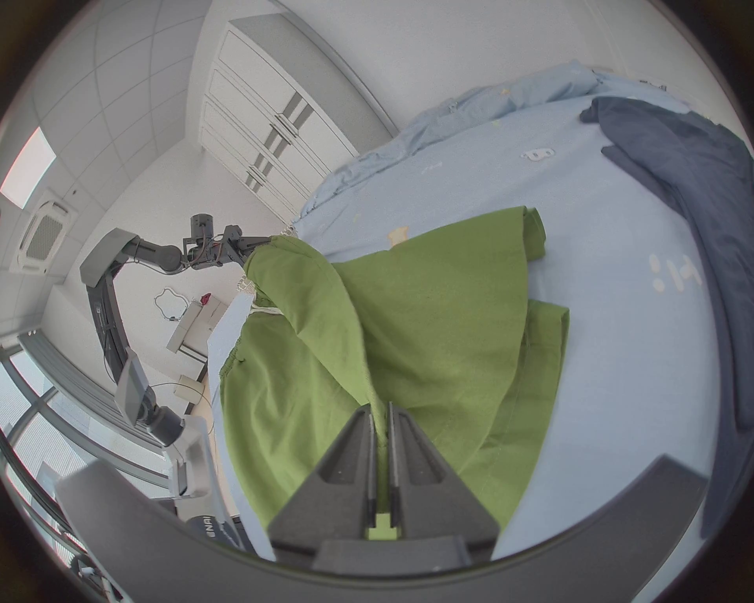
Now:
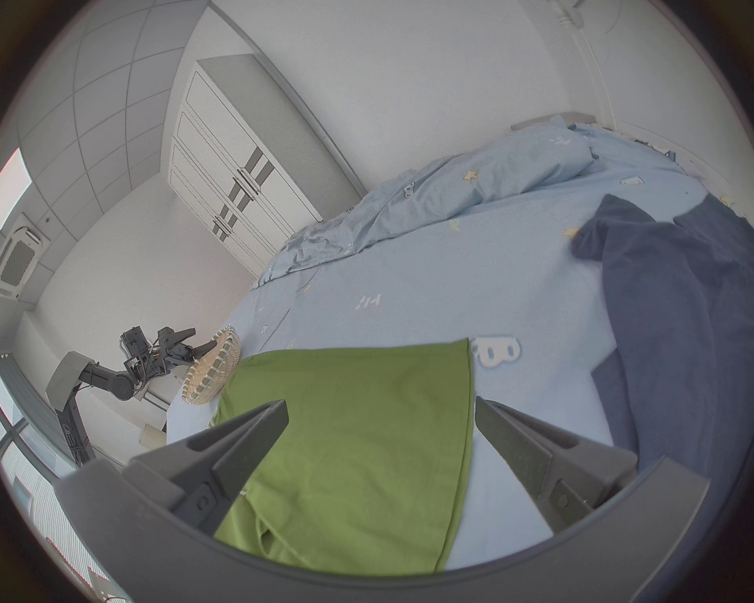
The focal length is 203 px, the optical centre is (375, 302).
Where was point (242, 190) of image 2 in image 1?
[279, 135]
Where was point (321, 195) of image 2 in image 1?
[359, 135]
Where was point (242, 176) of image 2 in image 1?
[279, 122]
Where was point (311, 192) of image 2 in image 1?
[349, 131]
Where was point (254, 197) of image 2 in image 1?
[291, 141]
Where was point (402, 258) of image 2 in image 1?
[455, 144]
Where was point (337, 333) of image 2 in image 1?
[408, 188]
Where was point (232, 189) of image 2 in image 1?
[268, 135]
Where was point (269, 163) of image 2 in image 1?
[308, 106]
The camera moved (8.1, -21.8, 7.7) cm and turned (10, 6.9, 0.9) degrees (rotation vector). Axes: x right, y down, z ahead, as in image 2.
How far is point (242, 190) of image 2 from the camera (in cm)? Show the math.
Match in image 1: (279, 135)
Lens distortion: too large to triangulate
Depth by eye ≈ 125.5 cm
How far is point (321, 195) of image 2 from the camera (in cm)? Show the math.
Match in image 1: (359, 135)
Lens distortion: too large to triangulate
Depth by eye ≈ 125.6 cm
